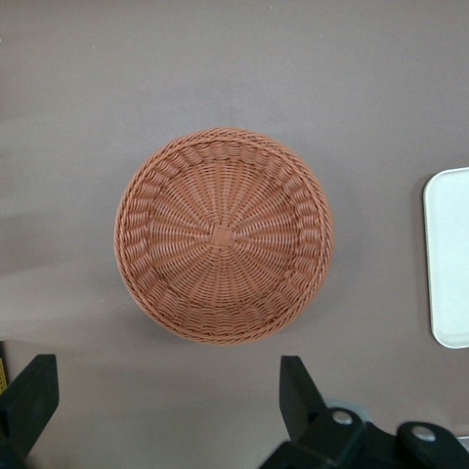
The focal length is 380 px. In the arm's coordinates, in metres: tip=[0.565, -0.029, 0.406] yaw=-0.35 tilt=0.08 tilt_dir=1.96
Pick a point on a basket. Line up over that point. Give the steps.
Basket: pixel (222, 234)
Going straight down, the gripper lands at: (204, 246)
Error right in the picture: about 0.026 m
Error up in the picture: about 0.017 m
Picture right, in the arm's axes = (cos(yaw), sin(yaw)) = (cos(-0.35), sin(-0.35)) = (0.939, -0.343)
Picture up, in the arm's axes = (-sin(yaw), cos(yaw)) = (0.343, 0.939)
Move = error right * picture right + error up * picture up = 0.026 * (0.939, -0.343) + 0.017 * (0.343, 0.939) = (0.030, 0.007) m
Target = tip + move = (0.565, -0.029) + (0.030, 0.007) = (0.595, -0.022) m
Length of the move = sqrt(0.030^2 + 0.007^2) = 0.031 m
Lined up already (within 0.02 m)? 0.031 >= 0.02, so no
